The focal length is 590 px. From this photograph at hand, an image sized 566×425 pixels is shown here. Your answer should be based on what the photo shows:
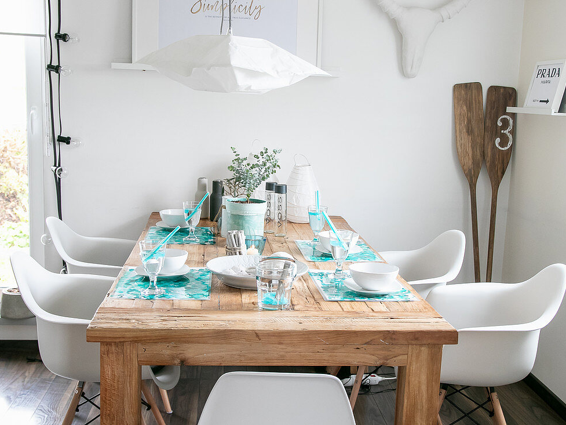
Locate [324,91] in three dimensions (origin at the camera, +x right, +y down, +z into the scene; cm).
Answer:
(22, -65, 315)

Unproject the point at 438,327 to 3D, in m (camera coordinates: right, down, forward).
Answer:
(0.43, 0.32, 1.60)

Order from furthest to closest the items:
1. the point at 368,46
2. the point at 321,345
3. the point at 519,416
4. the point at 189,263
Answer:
the point at 368,46 → the point at 519,416 → the point at 189,263 → the point at 321,345

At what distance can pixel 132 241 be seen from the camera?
290 centimetres

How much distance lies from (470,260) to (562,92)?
1.10m

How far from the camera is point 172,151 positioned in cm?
314

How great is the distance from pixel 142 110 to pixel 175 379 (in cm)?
148

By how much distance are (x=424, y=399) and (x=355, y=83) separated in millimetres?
1949

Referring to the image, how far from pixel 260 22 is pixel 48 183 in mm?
1382

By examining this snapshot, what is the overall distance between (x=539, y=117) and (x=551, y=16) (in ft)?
1.61

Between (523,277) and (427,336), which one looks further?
(523,277)

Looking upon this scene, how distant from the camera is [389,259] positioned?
2.75 metres

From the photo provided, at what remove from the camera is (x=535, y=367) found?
2.91 metres

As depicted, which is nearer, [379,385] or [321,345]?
[321,345]

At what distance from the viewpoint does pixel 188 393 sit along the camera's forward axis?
109 inches

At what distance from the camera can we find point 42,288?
7.19 ft

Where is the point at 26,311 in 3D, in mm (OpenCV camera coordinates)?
(-1351, 520, 3123)

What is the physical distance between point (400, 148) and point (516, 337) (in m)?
1.54

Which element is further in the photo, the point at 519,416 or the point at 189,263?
the point at 519,416

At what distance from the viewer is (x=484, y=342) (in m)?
1.91

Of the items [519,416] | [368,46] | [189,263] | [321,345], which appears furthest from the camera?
[368,46]

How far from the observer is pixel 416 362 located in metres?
1.62

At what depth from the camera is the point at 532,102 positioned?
2865mm
